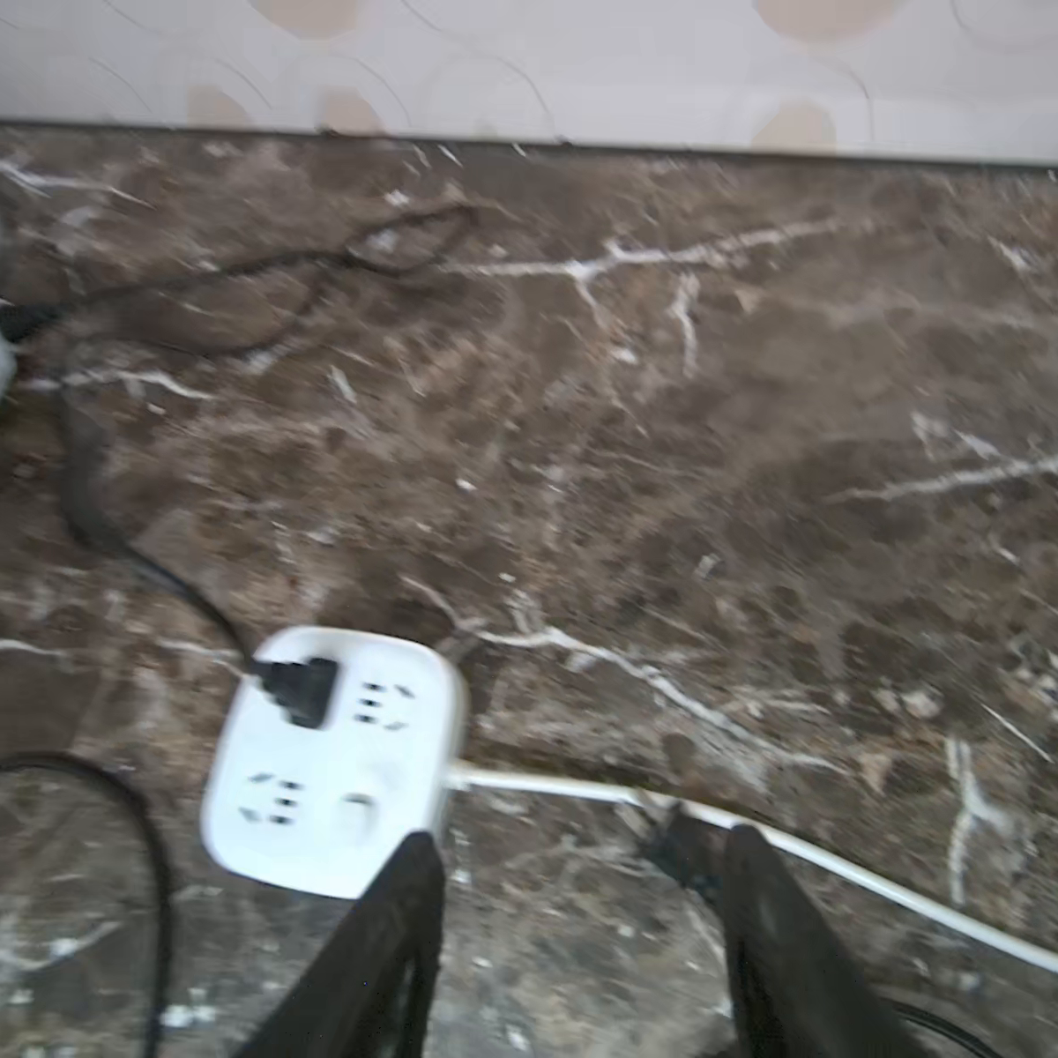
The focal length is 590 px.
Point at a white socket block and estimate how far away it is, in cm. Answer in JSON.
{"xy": [314, 799], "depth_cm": 24.7}
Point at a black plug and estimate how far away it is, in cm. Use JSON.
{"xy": [296, 681], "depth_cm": 25.9}
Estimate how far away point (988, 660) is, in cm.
27.0
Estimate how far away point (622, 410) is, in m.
0.334
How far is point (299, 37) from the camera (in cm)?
41.7
